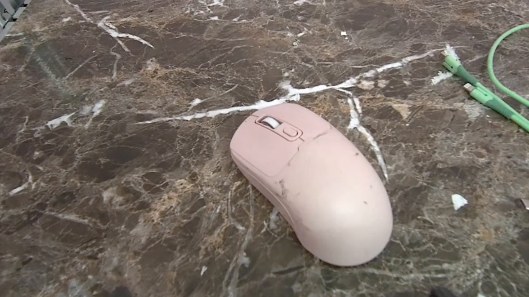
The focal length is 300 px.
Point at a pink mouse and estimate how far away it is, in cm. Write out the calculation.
Location: (299, 161)
Endpoints: (258, 111), (378, 254)
Size in the image = √((378 - 258)² + (254 - 111)²) = 187 px
True size ≈ 10.7 cm
Distance from the camera = focal length × true size / size in the image = 300 × 10.7 / 187 = 17.2 cm
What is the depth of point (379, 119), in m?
0.228
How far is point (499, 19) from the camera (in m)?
0.303
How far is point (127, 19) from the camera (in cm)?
31.5
